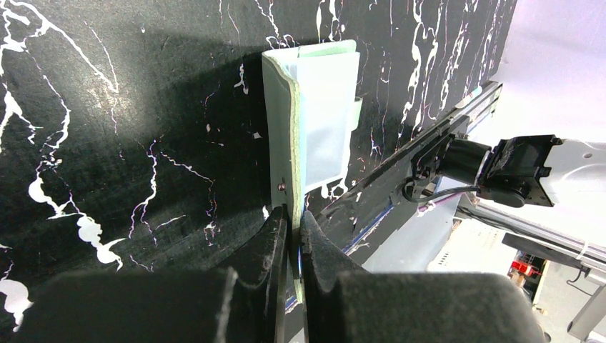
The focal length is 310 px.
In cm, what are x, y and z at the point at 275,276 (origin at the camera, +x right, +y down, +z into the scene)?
(-0.5, 2.4, 7.2)

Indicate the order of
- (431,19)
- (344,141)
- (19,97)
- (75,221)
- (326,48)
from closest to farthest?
(19,97), (75,221), (326,48), (344,141), (431,19)

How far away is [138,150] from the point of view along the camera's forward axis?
137 mm

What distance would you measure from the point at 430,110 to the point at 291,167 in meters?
0.330

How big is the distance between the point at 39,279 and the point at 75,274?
0.126 meters

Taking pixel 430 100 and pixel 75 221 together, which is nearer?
pixel 75 221

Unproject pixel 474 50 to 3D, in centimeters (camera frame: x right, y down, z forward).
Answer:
(25.7, -18.0, 44.3)

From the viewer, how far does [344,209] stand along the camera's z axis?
30.8 cm

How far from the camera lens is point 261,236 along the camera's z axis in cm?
10.2

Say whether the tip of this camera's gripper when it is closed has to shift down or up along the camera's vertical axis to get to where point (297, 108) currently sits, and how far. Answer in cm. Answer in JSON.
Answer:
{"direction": "up", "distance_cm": 4.1}

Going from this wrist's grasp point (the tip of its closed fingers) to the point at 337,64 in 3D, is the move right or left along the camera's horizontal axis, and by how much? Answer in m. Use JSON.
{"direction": "right", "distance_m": 0.027}

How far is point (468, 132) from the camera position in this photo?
0.566 meters

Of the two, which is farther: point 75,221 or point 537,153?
point 537,153

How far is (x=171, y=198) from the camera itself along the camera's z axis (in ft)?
0.517

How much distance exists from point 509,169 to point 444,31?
0.190 metres

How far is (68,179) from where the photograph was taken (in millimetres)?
120

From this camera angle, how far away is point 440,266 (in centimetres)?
74.1

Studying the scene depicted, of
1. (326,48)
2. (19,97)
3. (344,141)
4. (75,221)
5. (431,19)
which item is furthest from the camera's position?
(431,19)

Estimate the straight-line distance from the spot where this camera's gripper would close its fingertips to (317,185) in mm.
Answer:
86

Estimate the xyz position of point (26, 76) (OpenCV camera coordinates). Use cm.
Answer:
(-9.0, -3.3, 10.1)

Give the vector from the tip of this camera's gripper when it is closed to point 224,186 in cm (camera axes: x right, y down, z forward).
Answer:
(-4.1, -1.1, 3.2)

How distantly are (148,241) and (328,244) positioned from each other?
4.14 inches

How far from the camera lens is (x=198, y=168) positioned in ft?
0.538

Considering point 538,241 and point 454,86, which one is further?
point 538,241

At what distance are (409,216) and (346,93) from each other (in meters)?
0.328

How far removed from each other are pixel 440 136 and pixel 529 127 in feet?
1.089

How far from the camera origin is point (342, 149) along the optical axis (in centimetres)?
23.1
